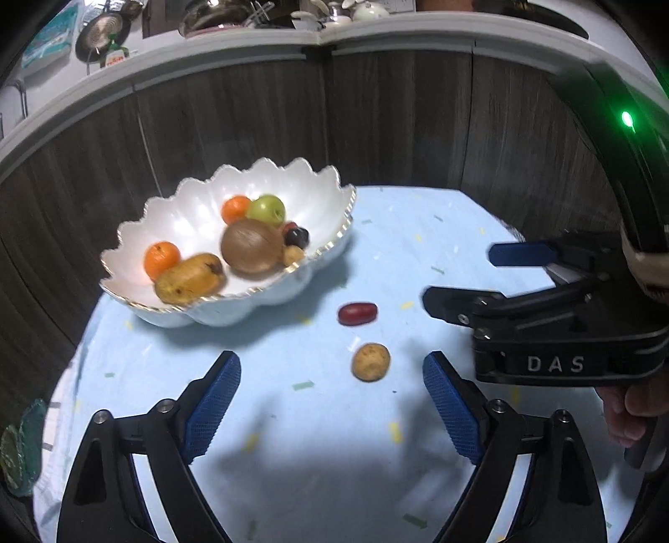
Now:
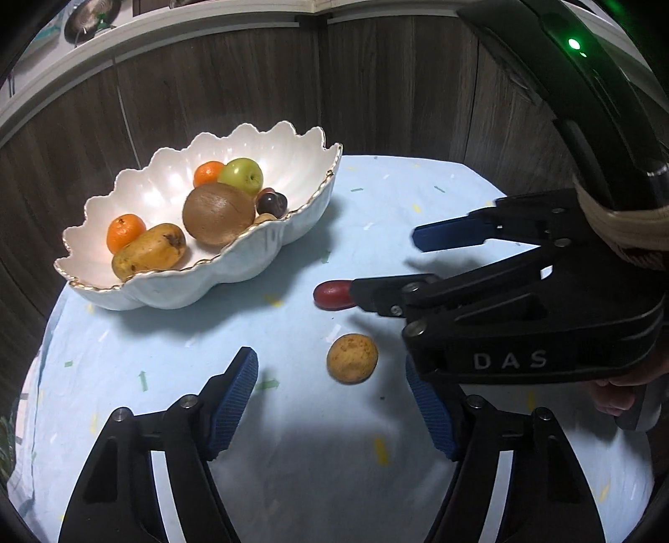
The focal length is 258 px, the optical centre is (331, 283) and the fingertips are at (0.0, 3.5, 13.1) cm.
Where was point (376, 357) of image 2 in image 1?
[389, 360]
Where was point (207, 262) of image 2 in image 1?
[260, 290]
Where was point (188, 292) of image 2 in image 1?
[238, 313]
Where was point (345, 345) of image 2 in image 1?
[366, 350]
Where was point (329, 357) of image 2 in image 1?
[354, 360]
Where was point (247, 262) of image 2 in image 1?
[286, 290]
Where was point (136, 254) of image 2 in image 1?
[181, 280]
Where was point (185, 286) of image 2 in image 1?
[238, 308]
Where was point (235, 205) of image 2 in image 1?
[268, 239]
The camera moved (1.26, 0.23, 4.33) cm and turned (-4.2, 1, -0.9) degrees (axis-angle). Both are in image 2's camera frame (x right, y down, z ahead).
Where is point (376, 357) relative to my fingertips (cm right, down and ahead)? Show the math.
Match in image 1: (389, 360)
Lens distortion: too large to triangulate
Depth by eye ≈ 12.9 cm
Right of the camera = (x − centre x) × depth ÷ focal length = (376 − 331) × 12.9 ÷ 258 = 2.2 cm
Down from the camera = (y − centre y) × depth ÷ focal length = (357 − 283) × 12.9 ÷ 258 = 3.7 cm
Offset = (right, down, depth) − fingertips = (2.2, 3.7, 12.9) − (0.0, 3.5, 13.1) = (2.2, 0.2, -0.2) cm
If I closed now, would that point be between the fingertips? maybe
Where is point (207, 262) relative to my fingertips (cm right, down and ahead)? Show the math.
Match in image 1: (260, 290)
Lens distortion: too large to triangulate
Depth by eye ≈ 11.9 cm
Right of the camera ≈ -6.3 cm
Down from the camera ≈ -1.1 cm
Offset = (right, down, depth) − fingertips = (-6.3, -1.1, 11.9) − (0.0, 3.5, 13.1) = (-6.3, -4.6, -1.2) cm
If I closed now, would that point be between the fingertips? no
